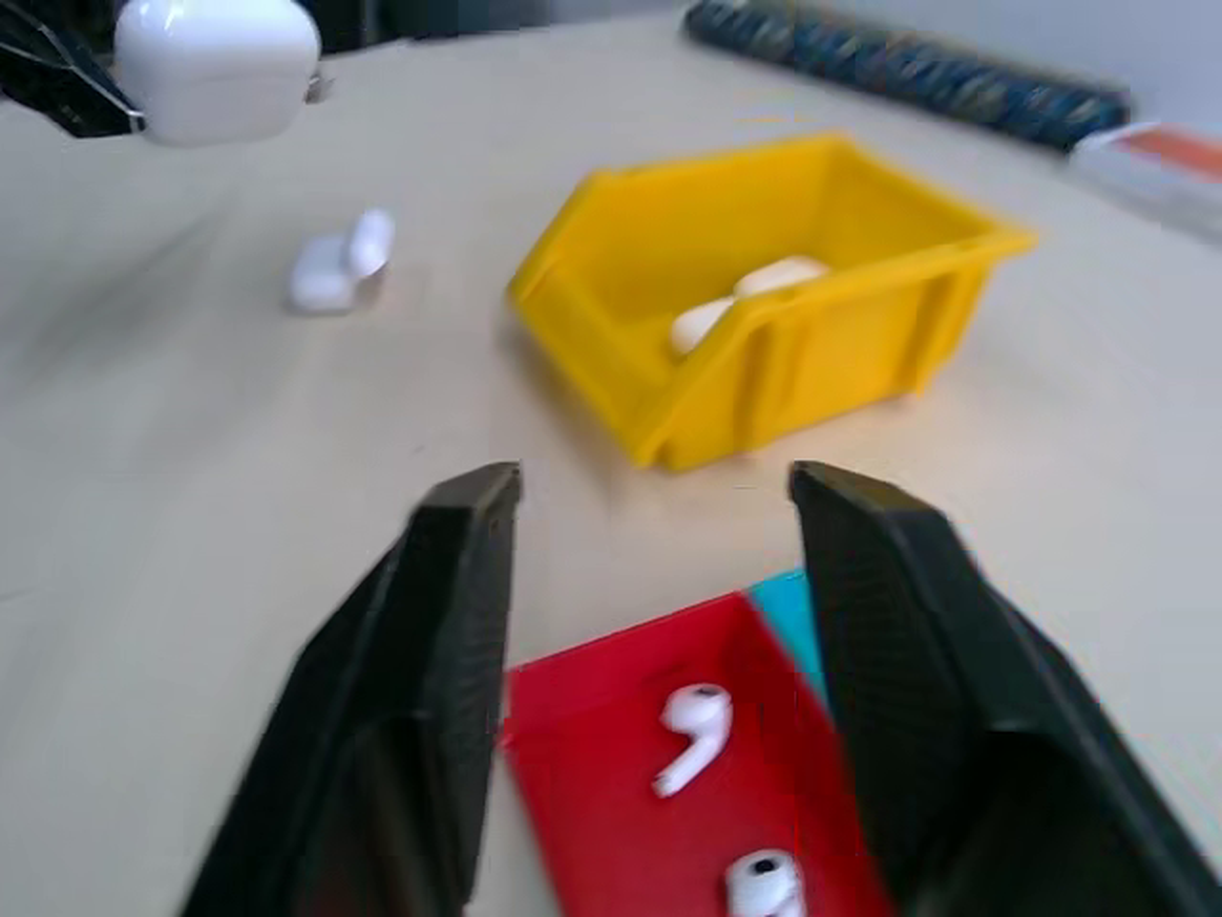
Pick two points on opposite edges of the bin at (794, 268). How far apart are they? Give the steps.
Actual size ≈ 19.1 cm
Edge pixels: (549, 353), (972, 207)
Size in the image = sqrt((972 - 549)^2 + (353 - 207)^2) = 447 px
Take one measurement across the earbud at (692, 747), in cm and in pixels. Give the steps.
Actual size ≈ 2.7 cm
Edge pixels: (688, 782), (701, 685)
Size in the image = sqrt((701 - 688)^2 + (782 - 685)^2) = 98 px
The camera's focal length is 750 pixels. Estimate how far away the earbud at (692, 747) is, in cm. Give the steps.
Depth = focal length * actual size / size in the image = 750 * 2.7 / 98 = 20.7 cm
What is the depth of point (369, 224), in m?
0.373
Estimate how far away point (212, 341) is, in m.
0.362
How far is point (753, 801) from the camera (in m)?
0.206
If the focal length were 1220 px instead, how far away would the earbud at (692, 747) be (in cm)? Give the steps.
Depth = focal length * actual size / size in the image = 1220 * 2.7 / 98 = 33.6 cm
